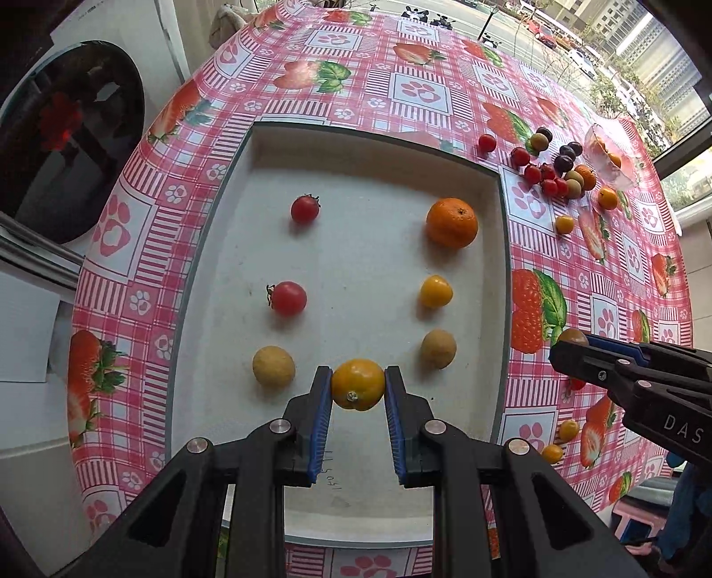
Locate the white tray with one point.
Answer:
(213, 266)

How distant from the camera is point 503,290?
176mm

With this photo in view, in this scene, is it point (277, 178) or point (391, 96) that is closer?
point (277, 178)

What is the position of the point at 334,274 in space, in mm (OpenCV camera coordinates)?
(-17, -20, 189)

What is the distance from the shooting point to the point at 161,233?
0.568 feet

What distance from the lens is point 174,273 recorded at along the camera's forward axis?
0.17 m

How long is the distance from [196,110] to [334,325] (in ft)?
0.81

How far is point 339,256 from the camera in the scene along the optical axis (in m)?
0.19

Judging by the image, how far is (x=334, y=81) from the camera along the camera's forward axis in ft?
0.77

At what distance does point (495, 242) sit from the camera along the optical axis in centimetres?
19.2

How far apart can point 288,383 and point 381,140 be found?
18.6 cm

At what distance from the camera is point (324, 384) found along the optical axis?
0.10 meters

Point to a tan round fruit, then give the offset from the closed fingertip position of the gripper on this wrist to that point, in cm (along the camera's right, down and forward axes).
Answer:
(273,366), offset (-4.9, 0.2, 2.2)

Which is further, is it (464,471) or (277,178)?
(277,178)

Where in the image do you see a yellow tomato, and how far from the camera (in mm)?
(436,291), 176 mm

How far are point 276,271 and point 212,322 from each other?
5.8cm

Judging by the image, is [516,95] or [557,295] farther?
[516,95]

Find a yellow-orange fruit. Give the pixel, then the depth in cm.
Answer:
[358, 384], 10.8 cm

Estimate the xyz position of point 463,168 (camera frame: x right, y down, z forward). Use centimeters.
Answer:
(8.7, -11.1, 19.6)

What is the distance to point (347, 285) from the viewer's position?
0.19m

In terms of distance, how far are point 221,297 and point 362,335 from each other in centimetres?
10.3
